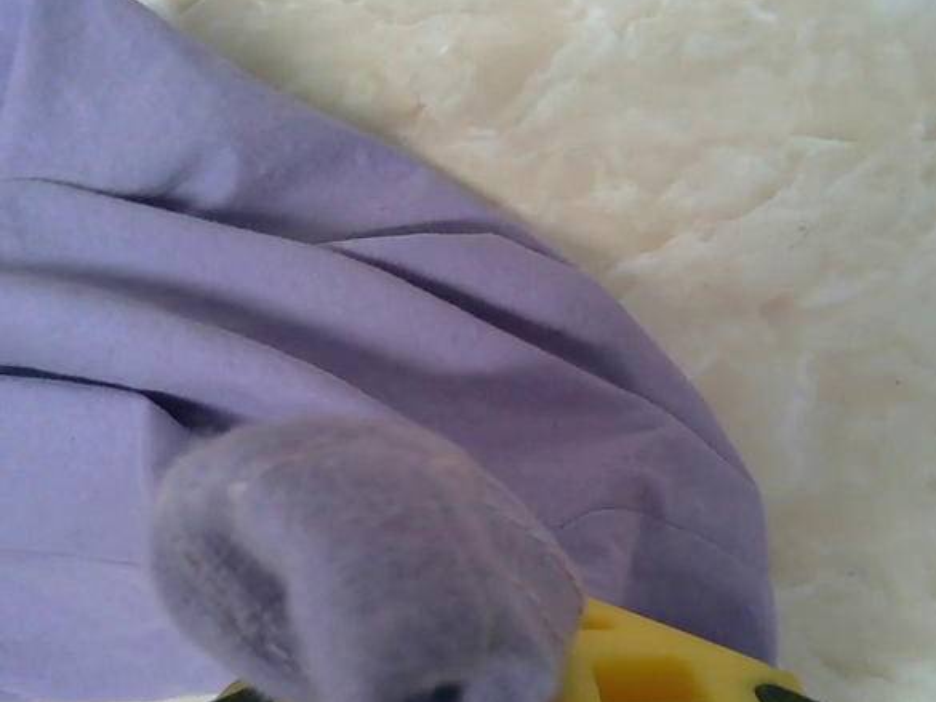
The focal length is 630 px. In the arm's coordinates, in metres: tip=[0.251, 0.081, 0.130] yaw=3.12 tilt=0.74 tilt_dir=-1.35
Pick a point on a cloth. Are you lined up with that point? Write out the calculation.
Cloth: at (226, 259)
Spot straight below the gripper: (584, 584)
Offset right in the image ≈ -0.115 m
Offset up in the image ≈ 0.107 m
Image right, in the arm's axes = (cos(yaw), sin(yaw)) = (cos(3.12), sin(3.12)) = (-1.000, 0.022)
Image up, in the arm's axes = (-sin(yaw), cos(yaw)) = (-0.022, -1.000)
Move = offset right · image right + offset up · image up = -0.115 · (-1.000, 0.022) + 0.107 · (-0.022, -1.000) = (0.113, -0.110) m
Goal = tip + move = (0.251, 0.081) + (0.113, -0.110) = (0.364, -0.029) m
Distance to move = √(0.113² + (-0.110)²) = 0.158 m
Lined up (within 0.02 m)? 0.158 ≥ 0.02, so no
